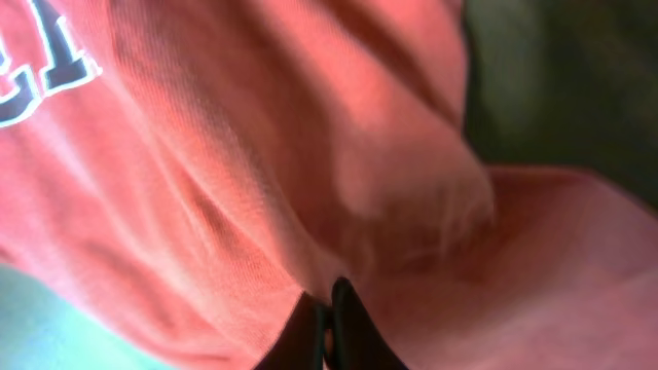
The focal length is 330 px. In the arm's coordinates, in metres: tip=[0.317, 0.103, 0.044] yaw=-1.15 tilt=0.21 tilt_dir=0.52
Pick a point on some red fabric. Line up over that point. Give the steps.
Red fabric: pixel (151, 157)
Where the gripper would land: (328, 249)
Offset right in the image ~ -0.072 m
Offset up in the image ~ 0.035 m
Image right, in the arm's axes = (cos(yaw), sin(yaw)) = (cos(-1.15), sin(-1.15)) = (0.408, -0.913)
Image up, in the arm's axes = (-sin(yaw), cos(yaw)) = (0.913, 0.408)
Move = offset right * image right + offset up * image up = -0.072 * (0.408, -0.913) + 0.035 * (0.913, 0.408) = (0.003, 0.080) m
Target = tip + move = (0.317, 0.103) + (0.003, 0.080) = (0.320, 0.183) m
Distance to move = sqrt(0.003**2 + 0.080**2) = 0.080 m
Lined up to begin with (within 0.02 m)? 0.080 >= 0.02, so no
